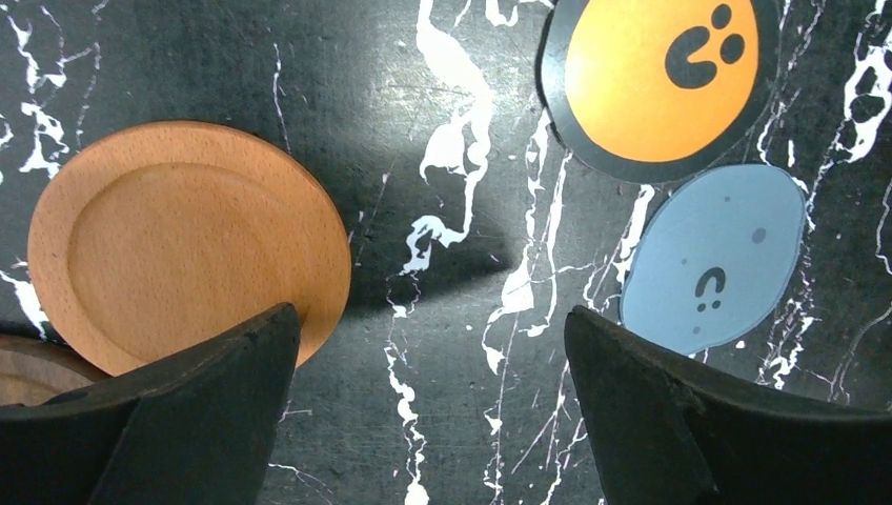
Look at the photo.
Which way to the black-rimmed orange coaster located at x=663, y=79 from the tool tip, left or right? Right, judging by the image.
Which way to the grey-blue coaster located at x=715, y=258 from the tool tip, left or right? Right, judging by the image.
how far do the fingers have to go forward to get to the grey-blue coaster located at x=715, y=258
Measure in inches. 1.5 inches.
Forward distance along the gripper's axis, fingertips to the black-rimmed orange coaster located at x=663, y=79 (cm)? Looks like 6.5 centimetres.
